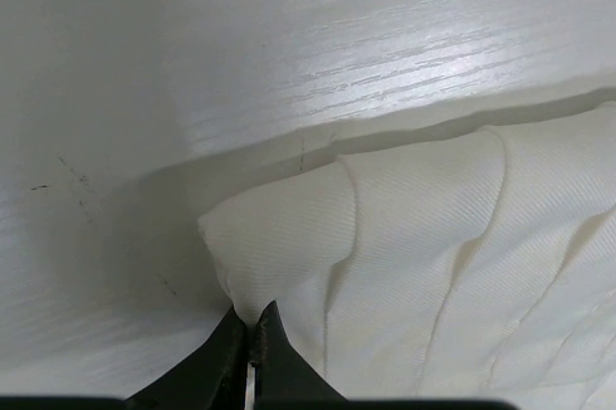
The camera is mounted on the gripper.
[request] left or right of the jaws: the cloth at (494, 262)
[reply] right
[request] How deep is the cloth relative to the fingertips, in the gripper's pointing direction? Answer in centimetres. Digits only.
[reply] 1.5
